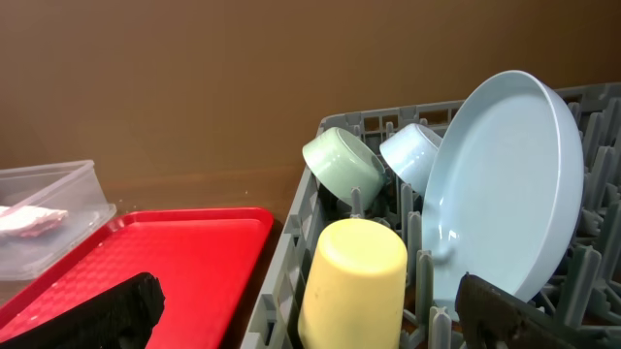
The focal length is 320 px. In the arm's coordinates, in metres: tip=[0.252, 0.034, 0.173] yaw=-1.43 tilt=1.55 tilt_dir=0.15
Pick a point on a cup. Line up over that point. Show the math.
Cup: at (354, 282)
Spot straight below the gripper: below the image
Error right in the image ≈ 0.017 m
Error up in the image ≈ 0.063 m
Image right, in the arm's axes = (cos(yaw), sin(yaw)) = (cos(-1.43), sin(-1.43)) = (0.140, -0.990)
Image up, in the arm's axes = (-sin(yaw), cos(yaw)) = (0.990, 0.140)
Move = error right * image right + error up * image up = 0.017 * (0.140, -0.990) + 0.063 * (0.990, 0.140) = (0.065, -0.008) m
Goal = tip + move = (0.252, 0.034) + (0.065, -0.008) = (0.317, 0.026) m
Distance to move = sqrt(0.065^2 + (-0.008)^2) = 0.065 m
Lined up to begin with (within 0.02 m)? 0.065 >= 0.02, so no
